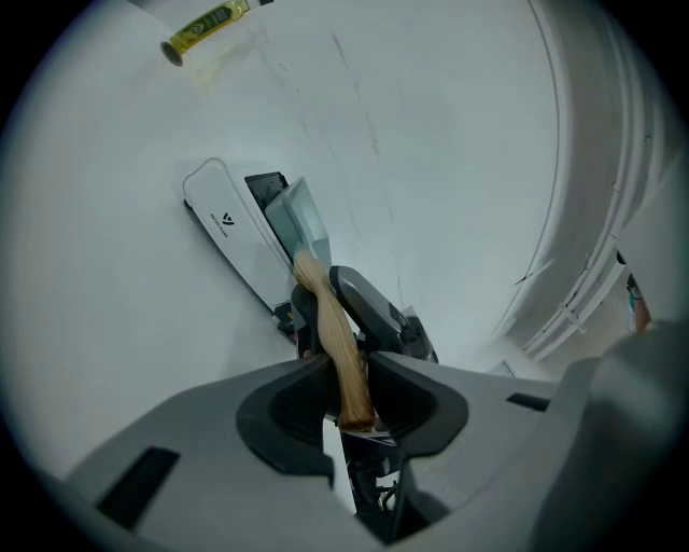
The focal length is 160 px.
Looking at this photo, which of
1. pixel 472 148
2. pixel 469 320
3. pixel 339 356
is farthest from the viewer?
pixel 469 320

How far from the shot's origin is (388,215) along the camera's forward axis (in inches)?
17.60

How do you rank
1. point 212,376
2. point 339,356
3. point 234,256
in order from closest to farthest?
point 339,356 < point 212,376 < point 234,256

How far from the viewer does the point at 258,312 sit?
0.24m

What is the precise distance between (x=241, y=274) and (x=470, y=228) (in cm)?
71.3

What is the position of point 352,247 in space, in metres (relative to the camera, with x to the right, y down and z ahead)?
(0.023, -0.087, 0.491)

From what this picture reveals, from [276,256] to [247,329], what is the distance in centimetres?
11.1

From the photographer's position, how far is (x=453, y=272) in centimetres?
63.0

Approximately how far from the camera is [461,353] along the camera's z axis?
132.1 cm

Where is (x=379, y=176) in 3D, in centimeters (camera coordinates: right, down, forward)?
(8.9, -26.0, 38.1)

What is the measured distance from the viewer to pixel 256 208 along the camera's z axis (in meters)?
0.17

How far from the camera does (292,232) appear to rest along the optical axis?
0.20 m

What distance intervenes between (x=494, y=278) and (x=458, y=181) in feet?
2.19

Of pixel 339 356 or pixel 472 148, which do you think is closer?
pixel 339 356

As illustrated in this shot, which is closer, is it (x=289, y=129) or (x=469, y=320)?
(x=289, y=129)

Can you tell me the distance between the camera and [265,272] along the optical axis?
201 millimetres

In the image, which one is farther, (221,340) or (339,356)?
(221,340)

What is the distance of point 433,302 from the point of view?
725 millimetres

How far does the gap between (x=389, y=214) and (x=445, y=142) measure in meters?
0.27

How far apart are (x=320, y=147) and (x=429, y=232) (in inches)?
16.27

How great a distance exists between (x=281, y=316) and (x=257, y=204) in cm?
16.4

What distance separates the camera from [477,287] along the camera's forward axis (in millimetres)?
735

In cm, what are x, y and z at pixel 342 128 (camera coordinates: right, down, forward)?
(-0.5, -34.2, 30.2)
